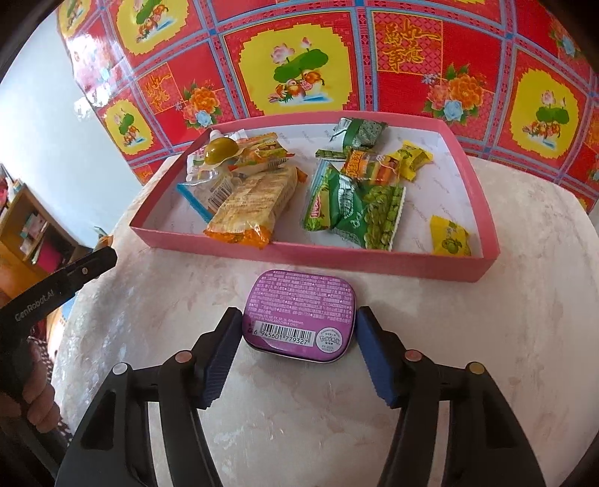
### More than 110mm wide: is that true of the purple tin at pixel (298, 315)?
No.

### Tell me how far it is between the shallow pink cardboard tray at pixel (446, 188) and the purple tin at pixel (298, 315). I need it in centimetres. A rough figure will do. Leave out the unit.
16

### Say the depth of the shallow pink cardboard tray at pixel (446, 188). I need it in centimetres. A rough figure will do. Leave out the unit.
16

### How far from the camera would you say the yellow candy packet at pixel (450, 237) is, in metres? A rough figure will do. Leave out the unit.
0.12

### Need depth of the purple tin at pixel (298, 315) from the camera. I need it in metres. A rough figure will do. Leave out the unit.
0.11

